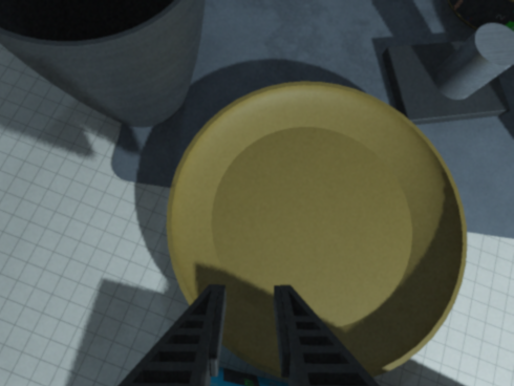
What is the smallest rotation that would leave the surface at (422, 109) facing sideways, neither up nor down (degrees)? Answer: 90
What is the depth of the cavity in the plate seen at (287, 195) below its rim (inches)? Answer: 0.6
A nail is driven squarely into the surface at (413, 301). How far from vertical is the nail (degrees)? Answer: 27
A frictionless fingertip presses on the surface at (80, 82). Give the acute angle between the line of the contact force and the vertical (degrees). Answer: 83
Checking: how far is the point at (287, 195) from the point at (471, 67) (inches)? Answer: 5.4
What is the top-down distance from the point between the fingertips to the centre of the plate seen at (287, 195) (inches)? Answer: 2.4
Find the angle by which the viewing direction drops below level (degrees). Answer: 74
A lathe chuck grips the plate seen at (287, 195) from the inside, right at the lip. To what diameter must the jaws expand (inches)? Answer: 6.8
